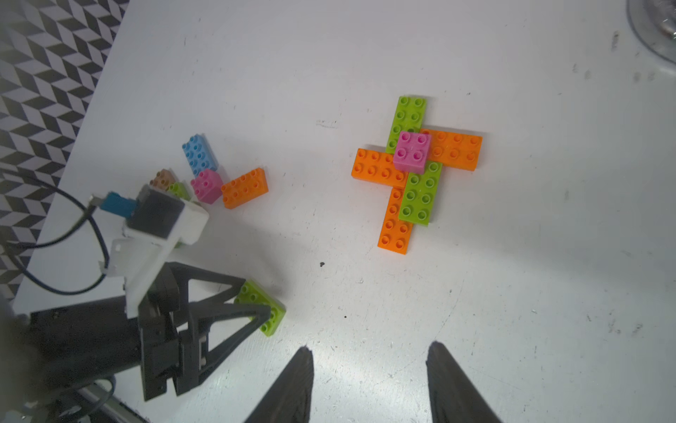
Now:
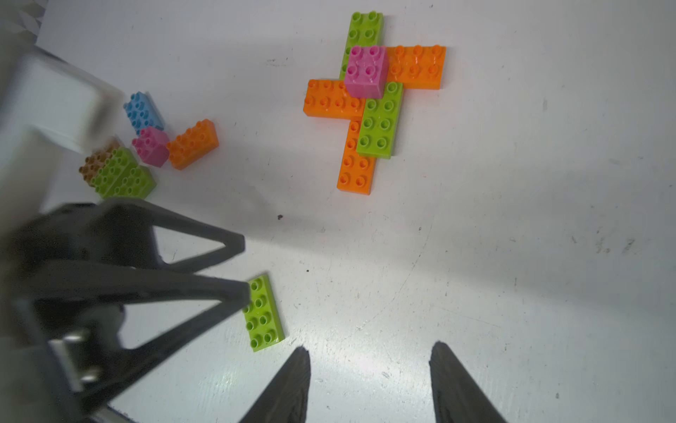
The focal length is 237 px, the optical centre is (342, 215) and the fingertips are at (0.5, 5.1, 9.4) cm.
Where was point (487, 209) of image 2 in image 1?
[512, 281]
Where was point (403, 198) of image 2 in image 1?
[437, 262]
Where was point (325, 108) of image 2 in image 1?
[372, 175]
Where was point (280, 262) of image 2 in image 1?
[319, 305]
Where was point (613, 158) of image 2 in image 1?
[625, 250]
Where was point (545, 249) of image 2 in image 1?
[563, 323]
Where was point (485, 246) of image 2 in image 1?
[509, 314]
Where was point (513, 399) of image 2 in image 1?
out of view
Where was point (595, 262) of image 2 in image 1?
[607, 341]
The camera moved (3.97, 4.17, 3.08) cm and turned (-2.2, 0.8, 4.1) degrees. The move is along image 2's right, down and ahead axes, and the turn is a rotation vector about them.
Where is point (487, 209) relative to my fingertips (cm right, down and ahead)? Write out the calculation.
In image 1: (512, 281)
Lens distortion: small, but non-square pixels can throw off triangulation
Depth ~ 19.1 cm
Right of the camera = (x - centre x) * depth / focal length = (487 - 342) * 19.1 / 237 = 11.7 cm
Down from the camera = (y - centre y) * depth / focal length = (209 - 215) * 19.1 / 237 = -0.5 cm
Offset = (right, down, depth) - fingertips = (11.7, -0.5, 19.1) - (0.5, 5.1, 9.4) = (11.2, -5.6, 9.7) cm
Is that point where the fingertips would close? no
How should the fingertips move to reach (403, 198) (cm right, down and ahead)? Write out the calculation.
In image 1: (437, 262)
Lens distortion: small, but non-square pixels can throw off triangulation
Depth ~ 20.9 cm
Right of the camera = (x - centre x) * depth / focal length = (403 - 342) * 20.9 / 237 = 5.4 cm
Down from the camera = (y - centre y) * depth / focal length = (198 - 215) * 20.9 / 237 = -1.5 cm
Offset = (right, down, depth) - fingertips = (5.4, -1.5, 20.9) - (0.5, 5.1, 9.4) = (4.9, -6.6, 11.5) cm
Is that point where the fingertips would close? no
